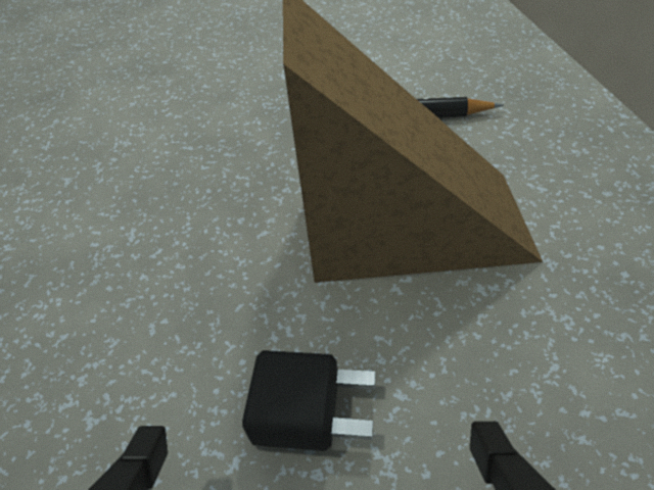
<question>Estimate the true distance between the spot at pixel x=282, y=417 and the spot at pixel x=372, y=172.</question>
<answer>108 millimetres</answer>
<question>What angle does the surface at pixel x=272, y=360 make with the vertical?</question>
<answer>89°</answer>
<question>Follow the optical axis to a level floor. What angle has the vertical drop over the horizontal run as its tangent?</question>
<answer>48°</answer>
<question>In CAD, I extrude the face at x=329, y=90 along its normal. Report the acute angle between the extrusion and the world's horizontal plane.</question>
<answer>44°</answer>
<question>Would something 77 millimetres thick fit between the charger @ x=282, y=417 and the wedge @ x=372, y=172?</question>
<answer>no</answer>
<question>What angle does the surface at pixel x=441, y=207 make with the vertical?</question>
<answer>0°</answer>
